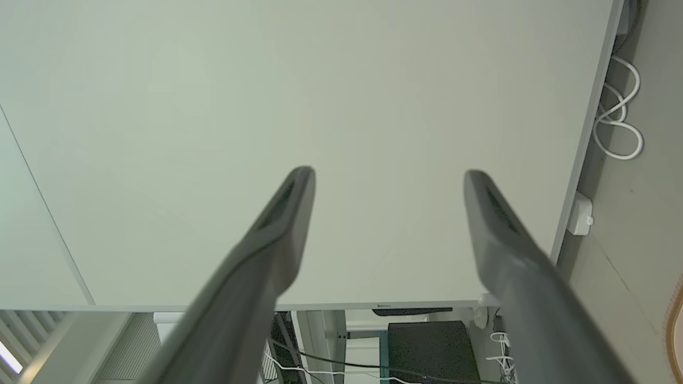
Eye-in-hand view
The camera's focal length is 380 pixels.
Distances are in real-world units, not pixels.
Prompt: Measure the straight-line distance from the spot at pixel (x=185, y=164) to the spot at pixel (x=674, y=145). Round it.
Response: 91 centimetres.

Prompt: Depth check: which is nearer the camera, the spot at pixel (x=533, y=291) or the spot at pixel (x=674, y=145)?
Response: The spot at pixel (x=533, y=291).

Prompt: Could you estimate how far the spot at pixel (x=185, y=164) is from the camera? Round it.
Response: 82 centimetres.

